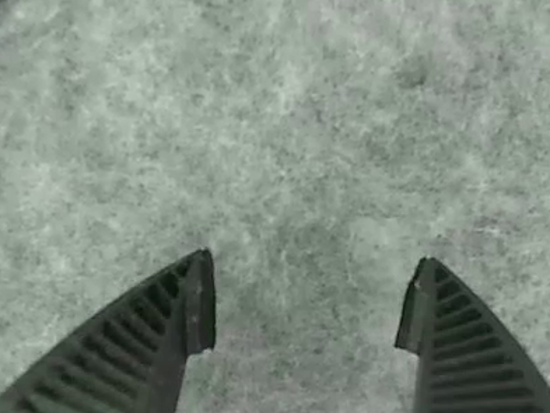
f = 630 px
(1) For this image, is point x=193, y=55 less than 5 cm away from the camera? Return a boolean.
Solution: False
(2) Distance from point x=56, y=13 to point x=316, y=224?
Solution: About 6.6 cm, straight-line.
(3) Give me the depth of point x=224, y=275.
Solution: That's 12.9 cm.
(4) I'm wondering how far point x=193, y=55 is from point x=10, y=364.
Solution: My estimate is 7.0 cm.
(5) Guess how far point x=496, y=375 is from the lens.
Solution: Looks like 9.7 cm.
